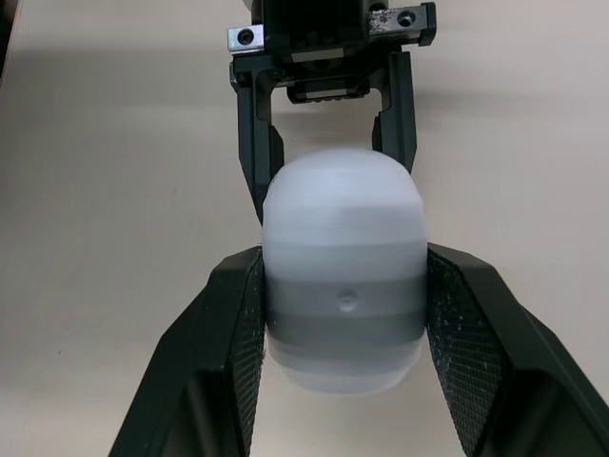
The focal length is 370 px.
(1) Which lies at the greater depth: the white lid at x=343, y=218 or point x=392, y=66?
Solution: point x=392, y=66
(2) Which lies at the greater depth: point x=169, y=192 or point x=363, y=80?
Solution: point x=169, y=192
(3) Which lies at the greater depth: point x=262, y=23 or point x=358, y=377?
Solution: point x=262, y=23
